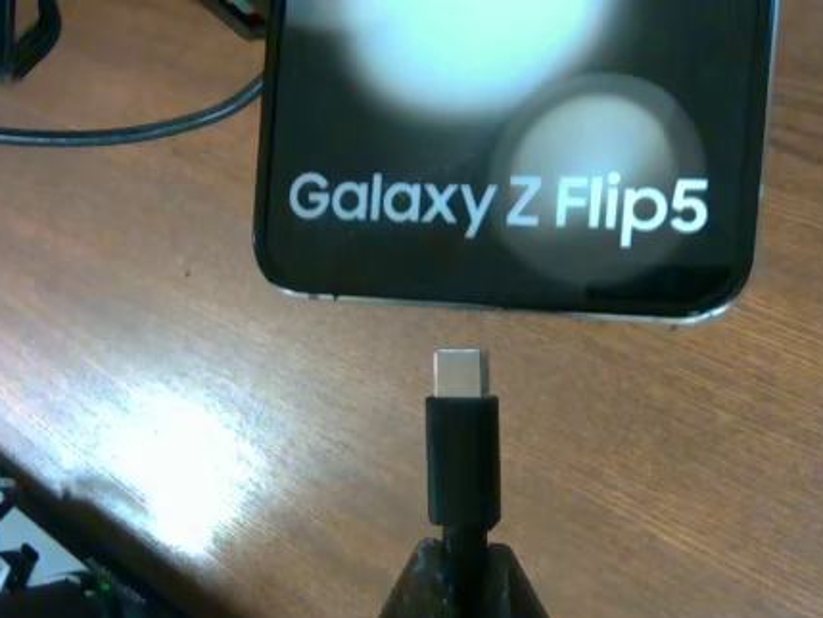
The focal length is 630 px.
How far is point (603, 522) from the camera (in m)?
0.27
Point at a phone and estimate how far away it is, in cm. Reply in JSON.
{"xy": [511, 164], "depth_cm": 8.1}
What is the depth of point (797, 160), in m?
0.27
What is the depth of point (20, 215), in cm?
43.8
